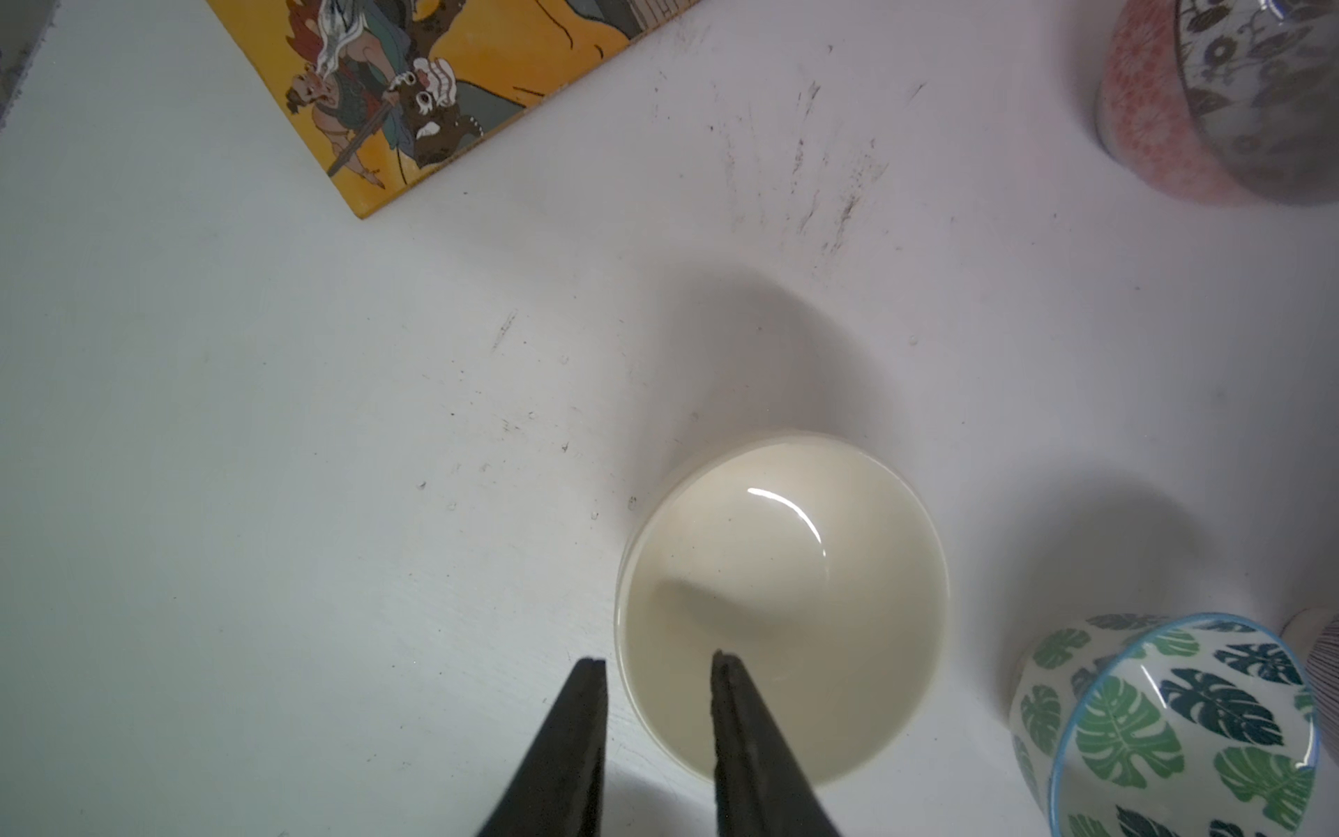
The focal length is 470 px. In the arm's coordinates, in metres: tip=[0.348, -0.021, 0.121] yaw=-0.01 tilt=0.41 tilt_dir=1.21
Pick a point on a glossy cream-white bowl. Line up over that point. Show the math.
Glossy cream-white bowl: pixel (783, 559)
Where the gripper would land: (623, 512)
Gap right in the picture ~ 0.067 m
Gap up in the picture ~ -0.017 m
Picture right, in the arm's axes = (cos(yaw), sin(yaw)) = (cos(-0.01), sin(-0.01)) = (1.000, -0.010)
Picture up, in the arm's axes = (-sin(yaw), cos(yaw)) = (0.010, 1.000)
Move = gap right * picture right + gap up * picture up = 0.067 * (1.000, -0.010) + (-0.017) * (0.010, 1.000) = (0.067, -0.018) m
Goal = tip + move = (0.348, -0.021) + (0.067, -0.018) = (0.415, -0.039) m
Distance to move = sqrt(0.067**2 + (-0.018)**2) = 0.069 m
Lined up already (within 0.02 m)? 0.069 >= 0.02, so no
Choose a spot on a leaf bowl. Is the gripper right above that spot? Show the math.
Leaf bowl: pixel (1164, 722)
Where the gripper would land: (623, 512)
Gap right in the picture ~ 0.235 m
Gap up in the picture ~ -0.088 m
Picture right, in the arm's axes = (cos(yaw), sin(yaw)) = (cos(-0.01), sin(-0.01)) = (1.000, -0.010)
Picture up, in the arm's axes = (-sin(yaw), cos(yaw)) = (0.010, 1.000)
Move = gap right * picture right + gap up * picture up = 0.235 * (1.000, -0.010) + (-0.088) * (0.010, 1.000) = (0.234, -0.090) m
Goal = tip + move = (0.348, -0.021) + (0.234, -0.090) = (0.582, -0.111) m
Distance to move = sqrt(0.234**2 + (-0.090)**2) = 0.251 m
Lined up (within 0.02 m)? 0.251 >= 0.02, so no
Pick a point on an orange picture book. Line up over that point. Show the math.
Orange picture book: pixel (392, 79)
Where the gripper would land: (623, 512)
Gap right in the picture ~ -0.085 m
Gap up in the picture ~ 0.160 m
Picture right, in the arm's axes = (cos(yaw), sin(yaw)) = (cos(-0.01), sin(-0.01)) = (1.000, -0.010)
Picture up, in the arm's axes = (-sin(yaw), cos(yaw)) = (0.010, 1.000)
Move = gap right * picture right + gap up * picture up = -0.085 * (1.000, -0.010) + 0.160 * (0.010, 1.000) = (-0.083, 0.161) m
Goal = tip + move = (0.348, -0.021) + (-0.083, 0.161) = (0.265, 0.140) m
Distance to move = sqrt((-0.083)**2 + 0.161**2) = 0.181 m
Lined up already (within 0.02 m)? 0.181 >= 0.02, so no
